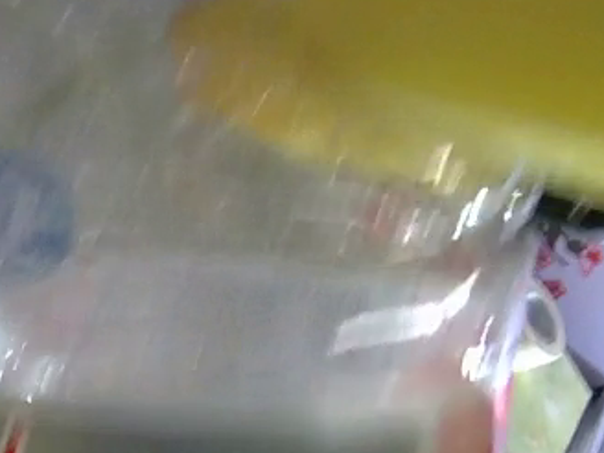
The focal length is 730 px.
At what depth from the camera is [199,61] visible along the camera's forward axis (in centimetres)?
10.9

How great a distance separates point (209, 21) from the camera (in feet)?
0.358

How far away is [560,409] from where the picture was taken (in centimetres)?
60.6

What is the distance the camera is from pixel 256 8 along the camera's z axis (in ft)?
0.352

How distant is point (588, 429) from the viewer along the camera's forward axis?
0.628 m

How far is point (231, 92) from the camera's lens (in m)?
0.110
